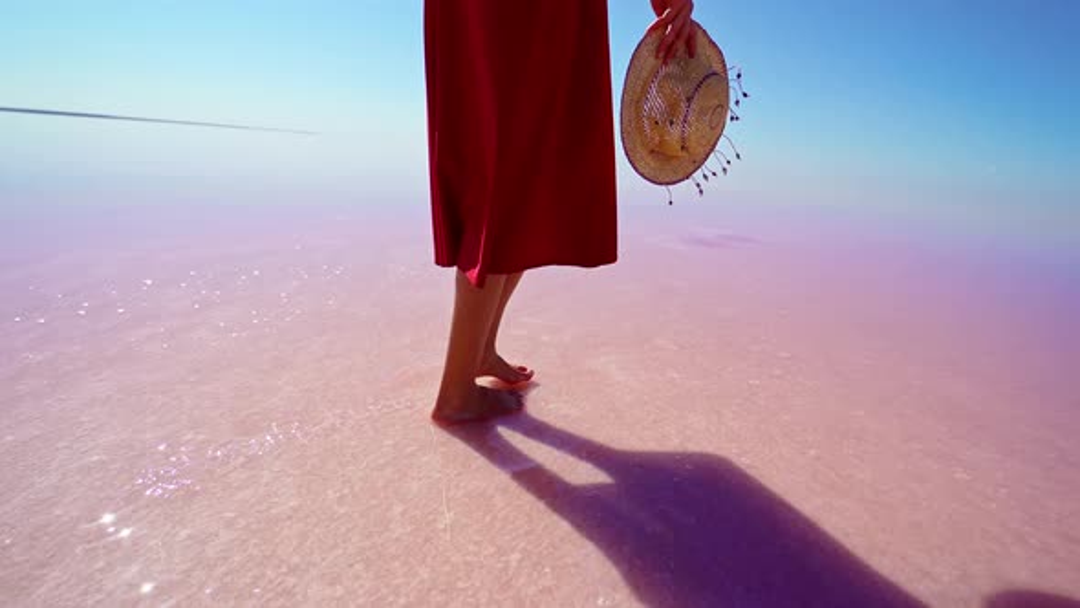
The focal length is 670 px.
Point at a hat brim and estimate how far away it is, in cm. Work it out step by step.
Position in the image: (636, 103)
Edge pixels: (659, 184), (694, 22)
Size in the image = √((694 − 659)² + (184 − 22)²) = 166 px
True size ≈ 36.2 cm
Depth = focal length × true size ÷ size in the image = 670 × 36.2 ÷ 166 = 146.1 cm
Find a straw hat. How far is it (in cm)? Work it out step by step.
Position in the image: (674, 108)
Edge pixels: (658, 184), (694, 24)
Size in the image = √((694 − 658)² + (184 − 24)²) = 164 px
True size ≈ 35.8 cm
Depth = focal length × true size ÷ size in the image = 670 × 35.8 ÷ 164 = 146.3 cm
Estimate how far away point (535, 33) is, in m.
1.348
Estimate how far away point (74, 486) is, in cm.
122.5
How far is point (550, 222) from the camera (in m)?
1.433
